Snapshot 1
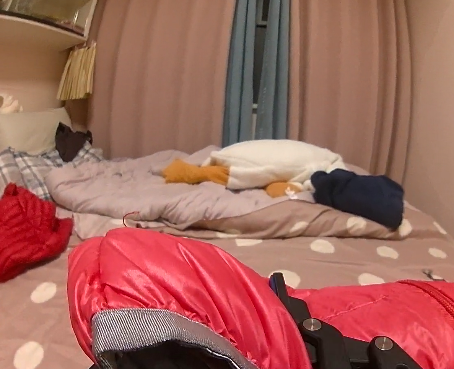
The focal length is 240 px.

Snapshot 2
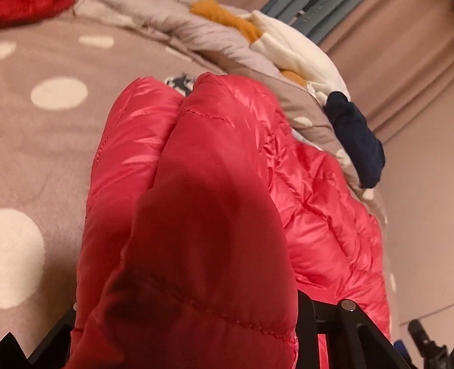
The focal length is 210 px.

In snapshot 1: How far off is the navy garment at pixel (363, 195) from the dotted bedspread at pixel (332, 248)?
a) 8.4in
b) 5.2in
a
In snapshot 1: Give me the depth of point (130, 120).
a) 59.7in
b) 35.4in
a
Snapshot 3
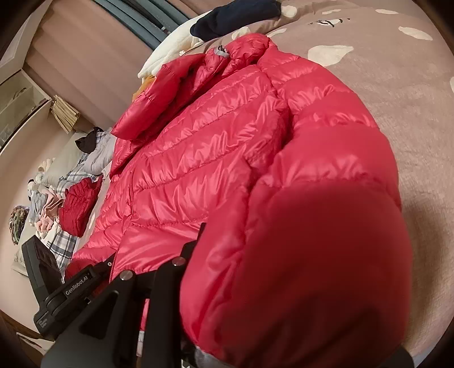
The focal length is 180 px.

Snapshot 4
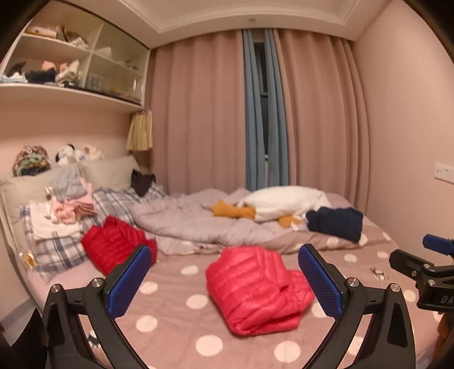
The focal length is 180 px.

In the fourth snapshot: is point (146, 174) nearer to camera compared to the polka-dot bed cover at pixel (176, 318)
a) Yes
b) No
b
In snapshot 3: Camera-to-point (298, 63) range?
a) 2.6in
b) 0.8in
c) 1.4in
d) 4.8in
d
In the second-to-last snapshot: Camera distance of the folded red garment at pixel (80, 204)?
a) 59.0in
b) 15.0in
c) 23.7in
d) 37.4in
c
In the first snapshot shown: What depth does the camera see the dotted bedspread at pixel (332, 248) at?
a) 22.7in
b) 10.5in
a
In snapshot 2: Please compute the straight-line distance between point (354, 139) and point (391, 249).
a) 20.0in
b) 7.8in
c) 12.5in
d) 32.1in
d
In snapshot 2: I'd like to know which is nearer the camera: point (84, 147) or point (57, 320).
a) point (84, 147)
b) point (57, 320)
b
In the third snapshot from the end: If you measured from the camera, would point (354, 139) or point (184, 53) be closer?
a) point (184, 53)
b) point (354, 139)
a
